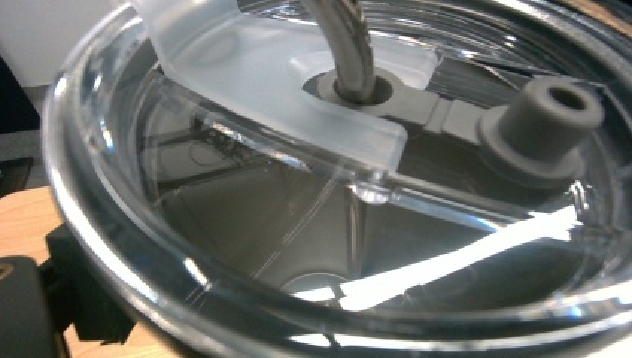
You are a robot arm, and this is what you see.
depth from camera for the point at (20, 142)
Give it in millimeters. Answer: Around 1270 mm
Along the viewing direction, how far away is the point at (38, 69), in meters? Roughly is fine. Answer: Around 1.41 m
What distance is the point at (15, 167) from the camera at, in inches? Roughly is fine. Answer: Around 46 in
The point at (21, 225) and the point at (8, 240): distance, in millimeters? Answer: Around 18 mm
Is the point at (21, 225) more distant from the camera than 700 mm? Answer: No
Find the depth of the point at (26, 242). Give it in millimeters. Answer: Around 322 mm
